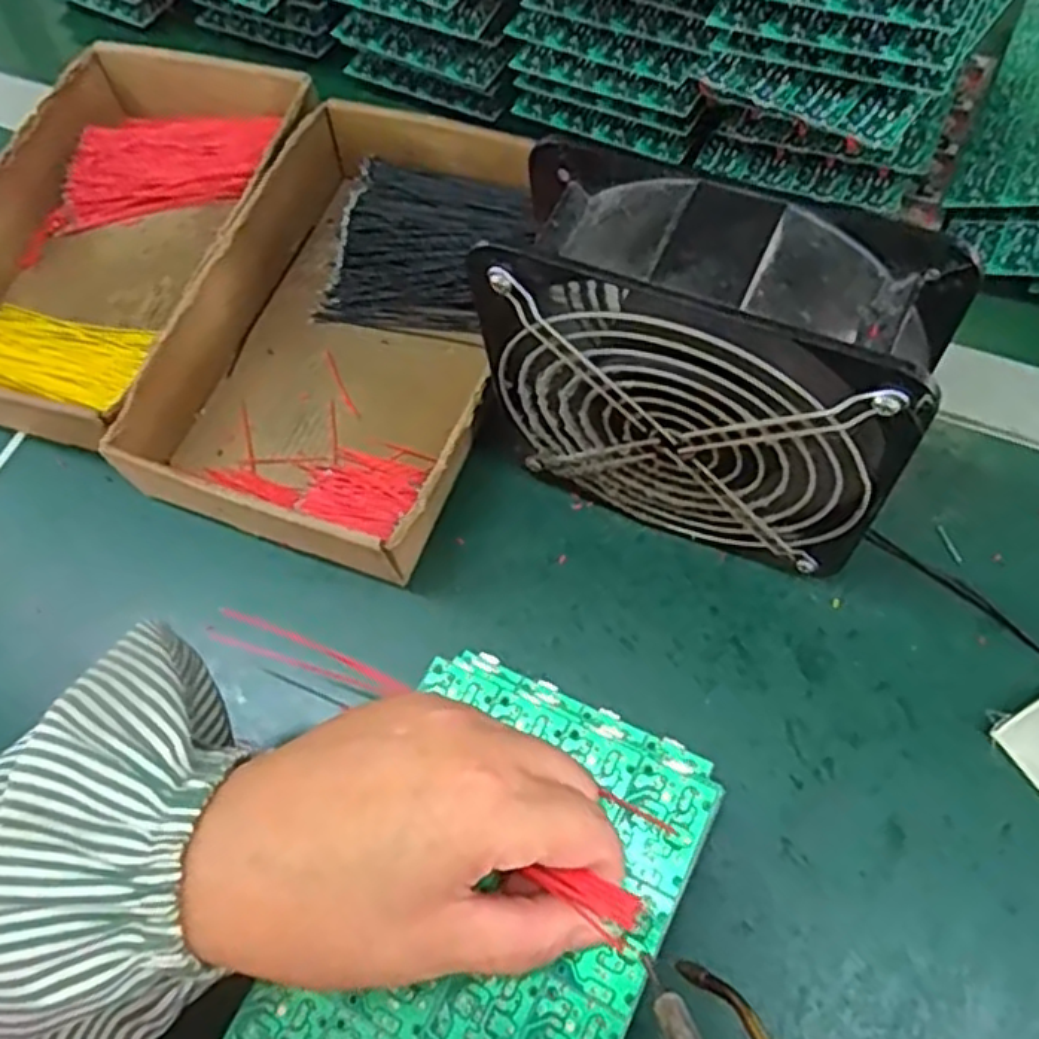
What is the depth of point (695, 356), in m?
0.300
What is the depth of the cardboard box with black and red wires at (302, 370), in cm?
42.8
